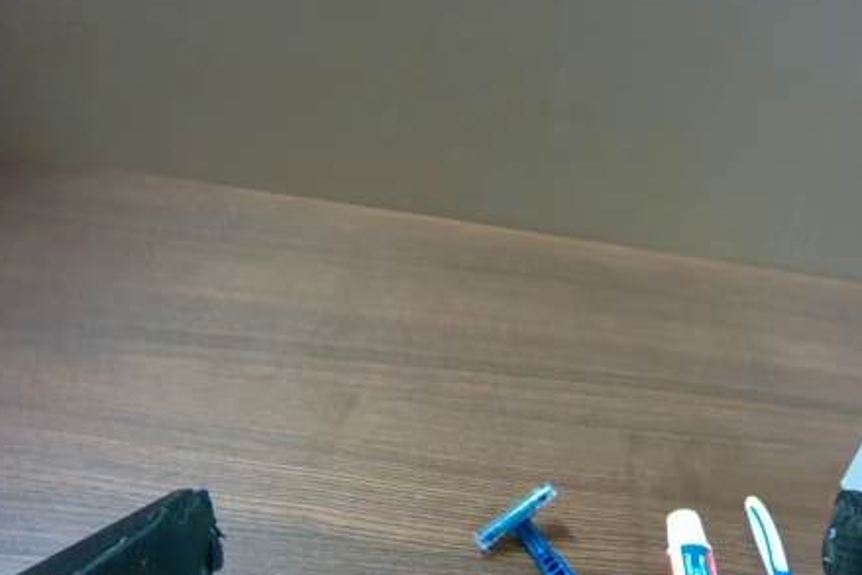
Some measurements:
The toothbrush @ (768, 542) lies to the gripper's right.
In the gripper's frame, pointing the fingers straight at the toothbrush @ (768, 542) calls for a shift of 0.120 m right and 0.173 m down.
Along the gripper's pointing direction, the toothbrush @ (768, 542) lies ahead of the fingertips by 0.156 m.
